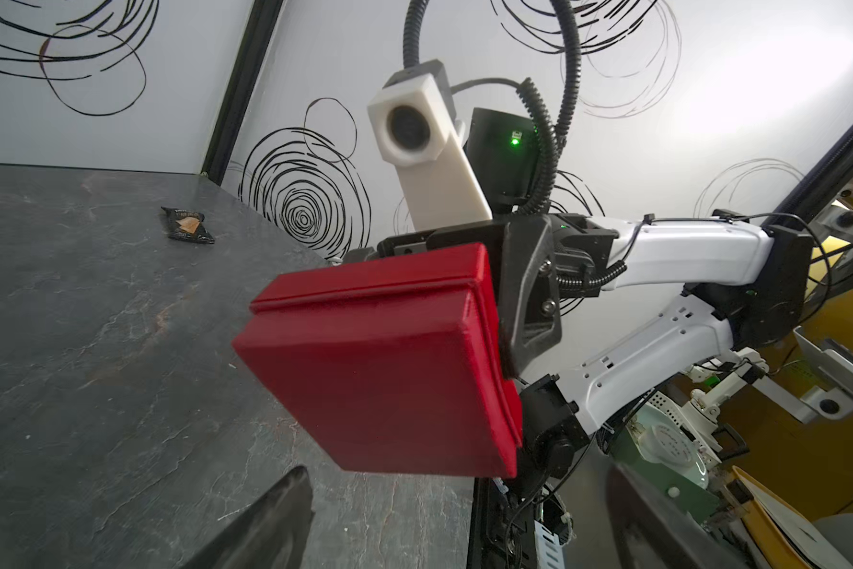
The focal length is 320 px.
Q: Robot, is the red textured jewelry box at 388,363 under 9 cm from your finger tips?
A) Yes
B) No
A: A
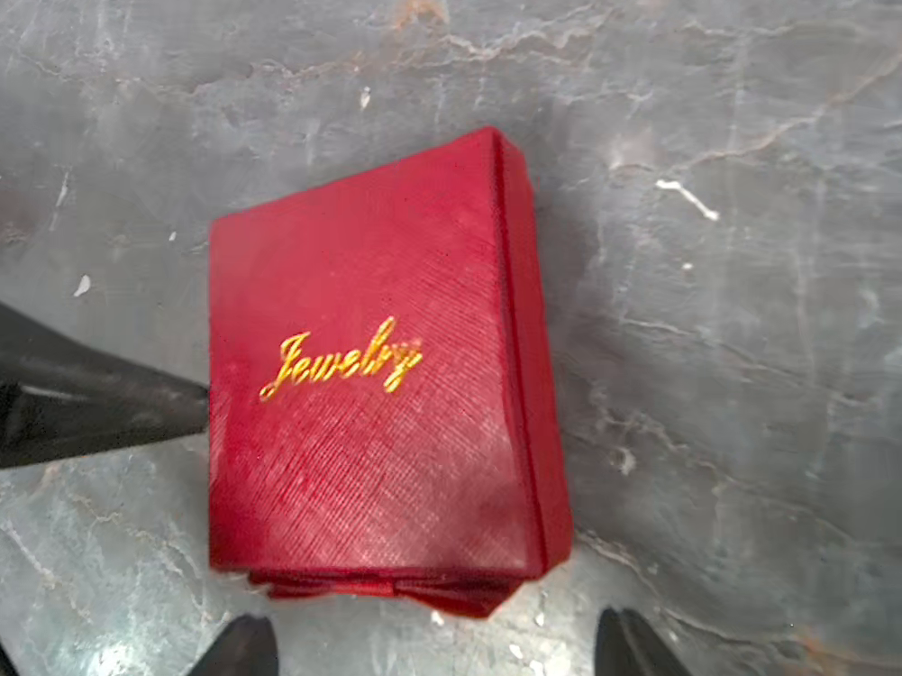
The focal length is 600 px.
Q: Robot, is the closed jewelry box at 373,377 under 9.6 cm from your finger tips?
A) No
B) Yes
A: B
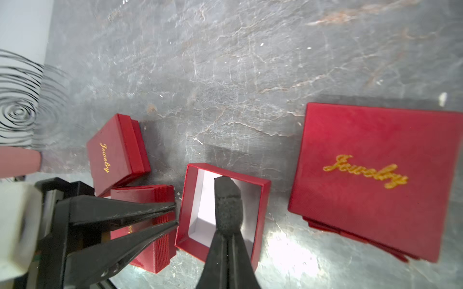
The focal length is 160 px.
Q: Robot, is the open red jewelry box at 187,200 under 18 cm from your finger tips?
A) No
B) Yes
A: B
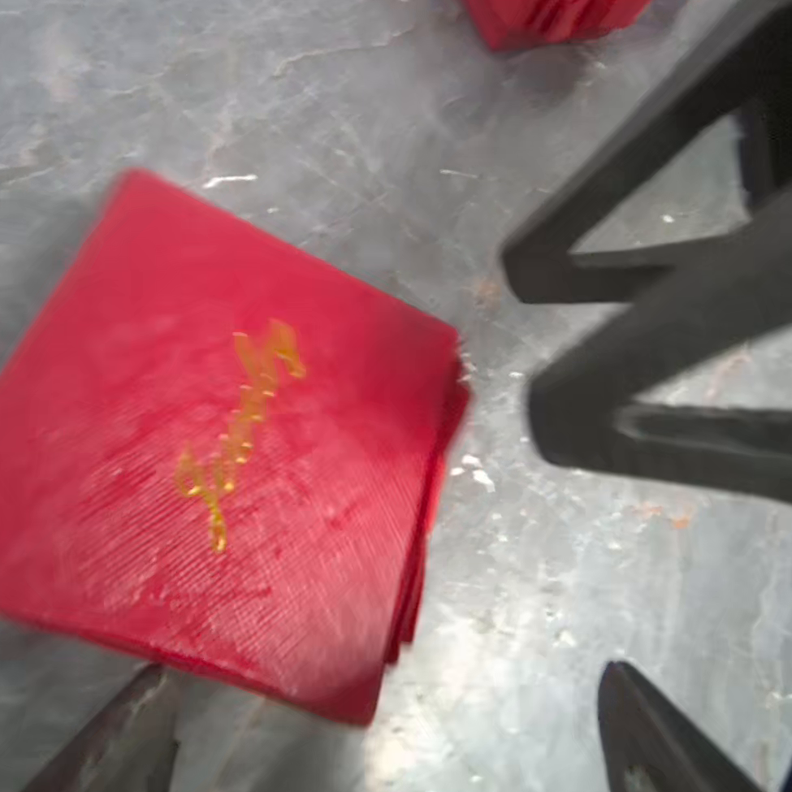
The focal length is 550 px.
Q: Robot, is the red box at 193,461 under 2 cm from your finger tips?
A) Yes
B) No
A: B
